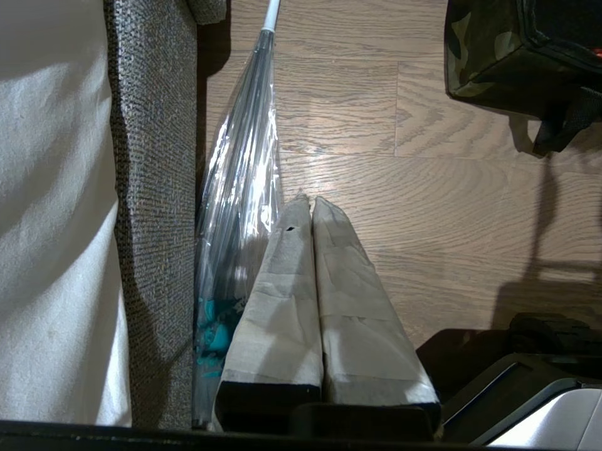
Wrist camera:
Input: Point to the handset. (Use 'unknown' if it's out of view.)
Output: unknown
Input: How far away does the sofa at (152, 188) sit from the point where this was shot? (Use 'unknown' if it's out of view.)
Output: 28.8cm.
